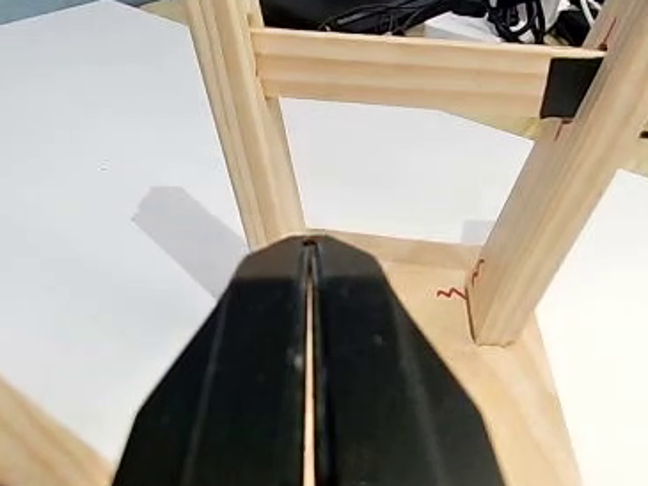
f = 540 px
Q: depth of the spot at 634,435
A rough figure will do. Tell me briefly.
A: Approximately 9 in.
Q: How much distance separates the camera from the spot at 87,213? A rough figure will do. Tell me briefly.
A: Approximately 13 in.
Q: depth from camera for the spot at 641,431
A rough figure will do. Answer in a sentence.
A: I'd say 9 in.
Q: Work out how far the spot at 547,31 is from the camera's viewpoint. A rough figure will do. Tell me briefly.
A: Depth: 23 in.
